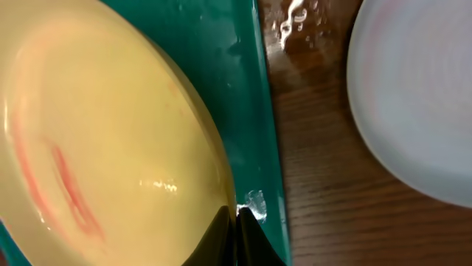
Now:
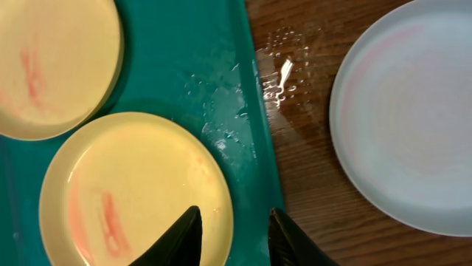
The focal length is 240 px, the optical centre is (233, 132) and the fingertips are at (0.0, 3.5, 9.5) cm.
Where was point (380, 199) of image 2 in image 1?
[396, 162]
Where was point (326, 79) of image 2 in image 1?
[349, 3]
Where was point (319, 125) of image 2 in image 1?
[333, 66]
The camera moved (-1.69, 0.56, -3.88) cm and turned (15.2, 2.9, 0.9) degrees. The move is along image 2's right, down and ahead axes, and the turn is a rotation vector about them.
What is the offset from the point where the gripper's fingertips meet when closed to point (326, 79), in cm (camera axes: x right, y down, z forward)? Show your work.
In image 1: (349, 3)
Lens distortion: small
Without the rotation = (349, 3) rotated by (-15.2, -2.9, -0.9) degrees = (323, 77)
Parallax in x = 323 - 326 = -3 px, too small to triangulate
Estimated depth: about 21.1 cm
Right of the camera = (x - centre x) * depth / focal length = (326 - 233) * 21.1 / 240 = 8.2 cm
Down from the camera = (y - centre y) * depth / focal length = (79 - 132) * 21.1 / 240 = -4.7 cm
From the fingertips = (right, down, depth) - fingertips = (8.2, -4.7, 21.1) - (0.0, 3.5, 9.5) = (8.2, -8.2, 11.6) cm
Between the fingers? no
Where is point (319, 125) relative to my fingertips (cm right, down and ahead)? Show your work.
In image 1: (333, 66)
Lens distortion: small
Without the rotation = (333, 66) rotated by (-15.2, -2.9, -0.9) degrees = (315, 131)
Parallax in y = 131 - 125 = 6 px, too small to triangulate
Estimated depth: about 21.1 cm
Right of the camera = (x - centre x) * depth / focal length = (319 - 233) * 21.1 / 240 = 7.6 cm
Down from the camera = (y - centre y) * depth / focal length = (125 - 132) * 21.1 / 240 = -0.6 cm
From the fingertips = (right, down, depth) - fingertips = (7.6, -0.6, 21.1) - (0.0, 3.5, 9.5) = (7.6, -4.1, 11.6) cm
Between the fingers? no
